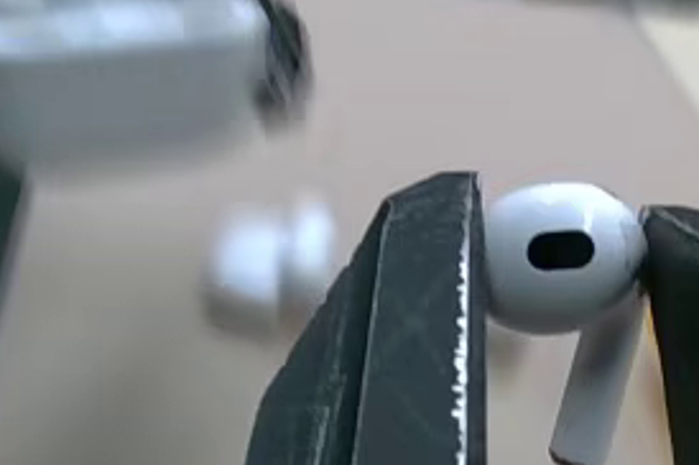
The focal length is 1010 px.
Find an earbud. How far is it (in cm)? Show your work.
Pixel: (565, 238)
Edge pixels: (506, 327), (639, 327)
Span in the image = 639 - 506 = 133 px
Physical span: about 1.4 cm
Depth = focal length * physical span / span in the image = 1010 * 1.4 / 133 = 10.6 cm
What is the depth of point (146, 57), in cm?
17.4
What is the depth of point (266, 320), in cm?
40.7
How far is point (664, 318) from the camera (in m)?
0.09
